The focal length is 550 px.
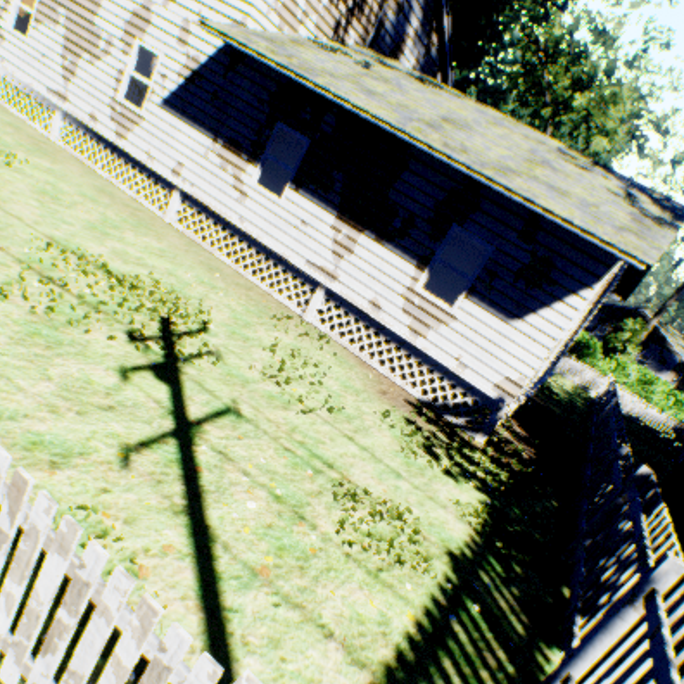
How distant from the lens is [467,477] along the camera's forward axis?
971 cm

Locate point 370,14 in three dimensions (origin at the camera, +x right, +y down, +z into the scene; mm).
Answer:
(834, -9442, 17703)

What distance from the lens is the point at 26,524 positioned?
2788mm

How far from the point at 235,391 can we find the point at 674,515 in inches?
384

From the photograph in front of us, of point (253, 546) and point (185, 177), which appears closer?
point (253, 546)

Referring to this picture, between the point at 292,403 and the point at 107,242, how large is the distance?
5476 millimetres

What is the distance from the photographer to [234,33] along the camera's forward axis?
13.2 m

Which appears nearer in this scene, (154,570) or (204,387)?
(154,570)

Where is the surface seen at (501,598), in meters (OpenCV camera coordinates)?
(2.00, 3.22, 6.55)

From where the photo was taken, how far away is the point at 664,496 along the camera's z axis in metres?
11.7

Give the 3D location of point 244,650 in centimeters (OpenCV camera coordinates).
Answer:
(-75, 238, 397)

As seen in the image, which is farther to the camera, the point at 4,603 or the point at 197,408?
the point at 197,408

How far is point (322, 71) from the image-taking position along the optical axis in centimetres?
1308

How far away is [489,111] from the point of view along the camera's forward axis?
16.5 metres

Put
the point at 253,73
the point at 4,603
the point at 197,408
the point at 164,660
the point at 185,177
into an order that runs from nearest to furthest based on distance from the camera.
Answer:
the point at 164,660
the point at 4,603
the point at 197,408
the point at 253,73
the point at 185,177

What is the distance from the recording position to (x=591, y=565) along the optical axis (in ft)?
24.1

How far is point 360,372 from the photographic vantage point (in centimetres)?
1219

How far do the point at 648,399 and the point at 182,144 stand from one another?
1644 inches

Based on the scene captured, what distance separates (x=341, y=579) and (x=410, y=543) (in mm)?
1554

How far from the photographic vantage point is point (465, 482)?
9387mm

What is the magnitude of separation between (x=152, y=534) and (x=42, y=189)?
10275 mm

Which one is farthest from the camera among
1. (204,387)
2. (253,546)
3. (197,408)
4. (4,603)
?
(204,387)

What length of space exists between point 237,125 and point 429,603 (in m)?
12.3
